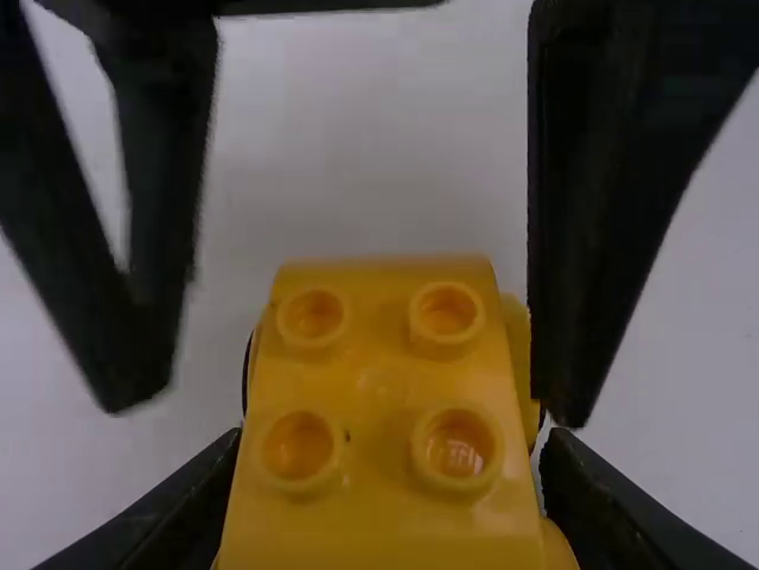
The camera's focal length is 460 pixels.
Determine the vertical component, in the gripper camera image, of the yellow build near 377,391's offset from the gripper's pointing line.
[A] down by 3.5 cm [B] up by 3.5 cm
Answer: B
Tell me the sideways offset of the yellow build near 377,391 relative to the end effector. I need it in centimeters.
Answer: left by 0.2 cm
